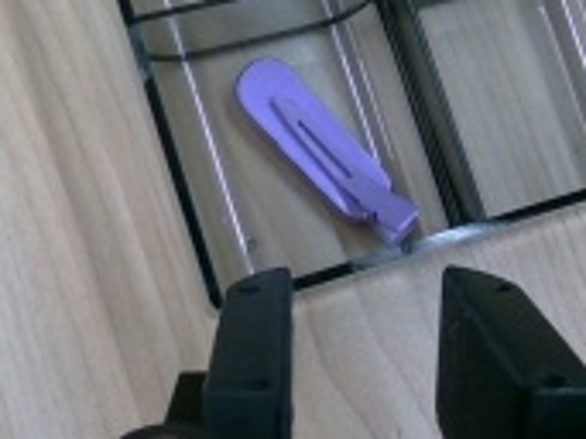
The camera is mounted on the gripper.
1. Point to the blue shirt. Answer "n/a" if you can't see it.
n/a
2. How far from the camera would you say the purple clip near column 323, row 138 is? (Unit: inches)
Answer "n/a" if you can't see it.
7.0 inches.
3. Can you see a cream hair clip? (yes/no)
No.
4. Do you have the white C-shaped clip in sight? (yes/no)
No.
